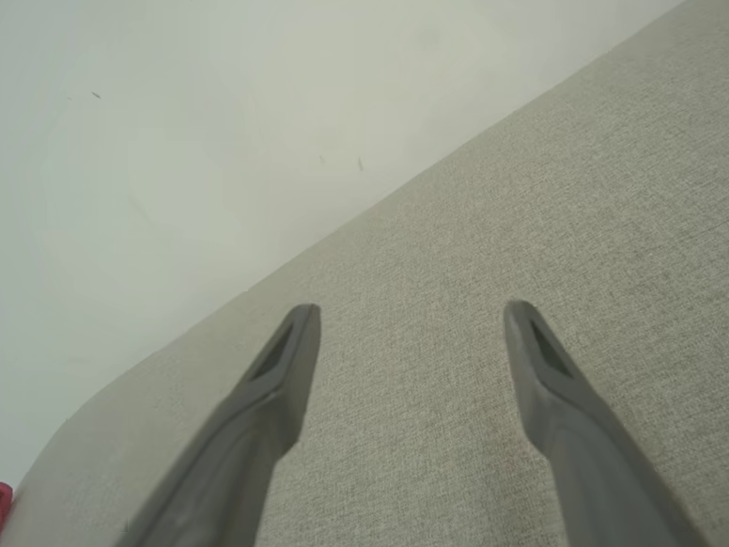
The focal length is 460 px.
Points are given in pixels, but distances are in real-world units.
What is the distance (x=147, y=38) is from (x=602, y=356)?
57.7cm

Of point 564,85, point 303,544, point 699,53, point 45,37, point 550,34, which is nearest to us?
point 303,544

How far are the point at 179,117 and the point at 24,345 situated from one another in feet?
1.662

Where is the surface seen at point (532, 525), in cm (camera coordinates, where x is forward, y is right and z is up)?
(14.8, 5.8, -8.8)

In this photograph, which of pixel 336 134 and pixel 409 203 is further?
pixel 336 134

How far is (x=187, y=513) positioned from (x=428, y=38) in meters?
0.543

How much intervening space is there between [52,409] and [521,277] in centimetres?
96.3

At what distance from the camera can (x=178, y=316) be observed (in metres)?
0.753

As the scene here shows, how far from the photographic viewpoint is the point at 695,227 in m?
0.181

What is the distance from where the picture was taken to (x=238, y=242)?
0.674 meters

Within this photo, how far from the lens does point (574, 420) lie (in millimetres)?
73

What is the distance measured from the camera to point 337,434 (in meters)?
0.240

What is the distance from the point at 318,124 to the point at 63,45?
28.7 centimetres

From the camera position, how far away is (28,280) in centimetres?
74.0

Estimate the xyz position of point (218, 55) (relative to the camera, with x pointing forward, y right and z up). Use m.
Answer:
(0.549, -0.159, 0.240)

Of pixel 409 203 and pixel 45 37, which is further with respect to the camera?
pixel 45 37

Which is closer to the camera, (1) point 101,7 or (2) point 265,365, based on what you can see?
(2) point 265,365

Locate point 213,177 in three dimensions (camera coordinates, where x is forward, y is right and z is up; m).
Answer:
(0.626, -0.188, 0.122)

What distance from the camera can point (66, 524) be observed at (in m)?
0.386

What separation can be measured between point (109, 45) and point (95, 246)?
27.5 cm

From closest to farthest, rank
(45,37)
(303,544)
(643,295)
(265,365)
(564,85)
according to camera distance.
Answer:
(265,365) < (643,295) < (303,544) < (564,85) < (45,37)

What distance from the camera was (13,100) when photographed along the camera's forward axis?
0.600 meters

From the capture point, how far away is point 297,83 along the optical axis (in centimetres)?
55.5
